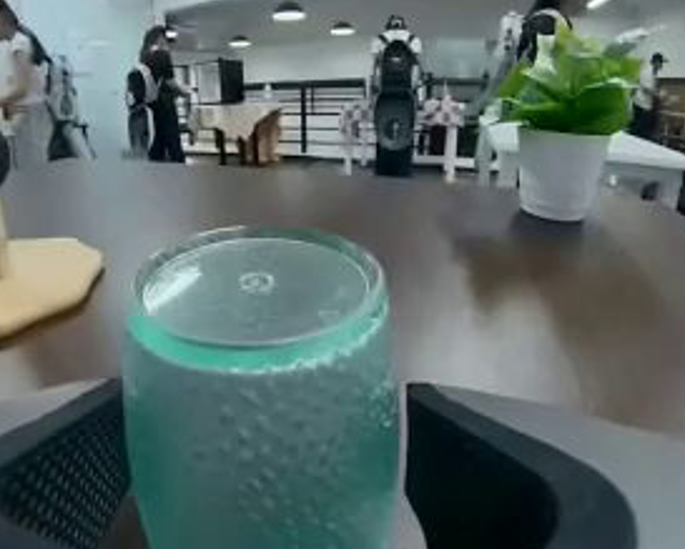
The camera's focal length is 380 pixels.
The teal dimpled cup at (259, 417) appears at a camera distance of 2.8 in.
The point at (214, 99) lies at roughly 128.5 in from the camera.
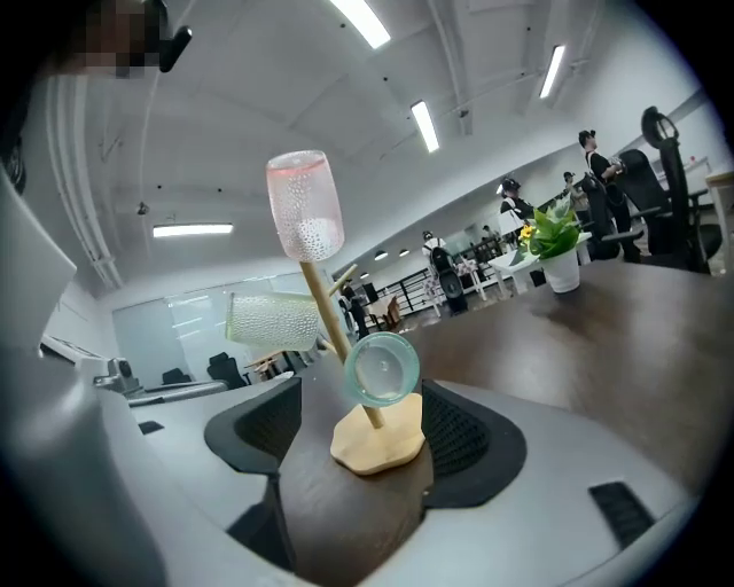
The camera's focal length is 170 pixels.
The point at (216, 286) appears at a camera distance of 110.4 in.
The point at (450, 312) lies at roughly 119.1 in from the camera.
